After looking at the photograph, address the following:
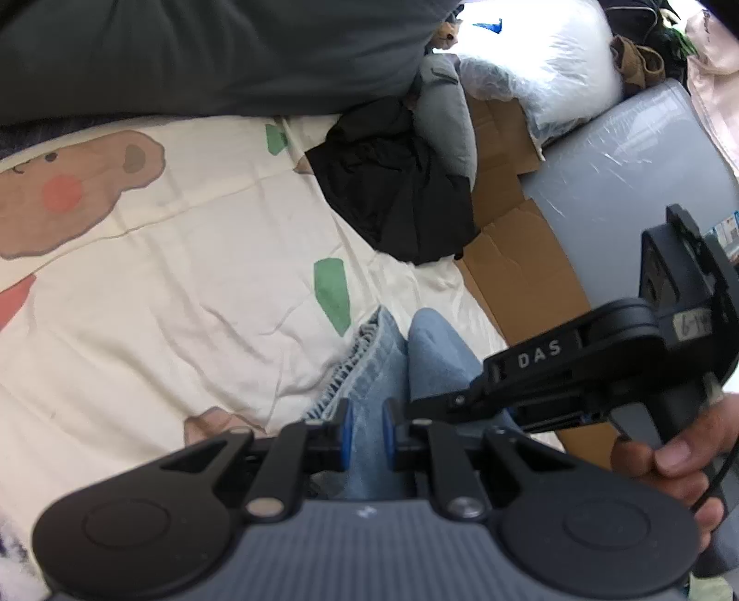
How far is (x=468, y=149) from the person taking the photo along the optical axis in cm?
47.3

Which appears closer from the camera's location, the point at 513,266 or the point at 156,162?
the point at 156,162

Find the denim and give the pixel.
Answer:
(429, 356)

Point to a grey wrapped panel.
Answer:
[623,184]

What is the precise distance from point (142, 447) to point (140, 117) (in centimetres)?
29.9

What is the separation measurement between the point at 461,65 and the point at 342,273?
0.566 metres

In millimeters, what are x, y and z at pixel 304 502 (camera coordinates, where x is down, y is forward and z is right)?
(36, 60, -13)

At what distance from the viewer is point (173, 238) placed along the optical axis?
223 millimetres

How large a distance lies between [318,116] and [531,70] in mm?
487

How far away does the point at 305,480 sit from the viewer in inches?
2.73

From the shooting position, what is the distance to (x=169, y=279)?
0.682ft

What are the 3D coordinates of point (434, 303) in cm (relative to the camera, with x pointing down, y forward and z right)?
(-2.5, 48.7, 9.4)

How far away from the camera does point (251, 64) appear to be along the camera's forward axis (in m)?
0.268

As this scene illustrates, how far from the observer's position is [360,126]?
40.6 cm

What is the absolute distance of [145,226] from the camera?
0.207 m

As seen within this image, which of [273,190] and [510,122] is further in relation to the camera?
[510,122]

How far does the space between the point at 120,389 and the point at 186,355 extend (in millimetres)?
53

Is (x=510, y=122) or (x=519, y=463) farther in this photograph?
(x=510, y=122)

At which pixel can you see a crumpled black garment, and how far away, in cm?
[396, 198], 43.3 cm

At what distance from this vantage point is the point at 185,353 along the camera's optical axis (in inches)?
7.75
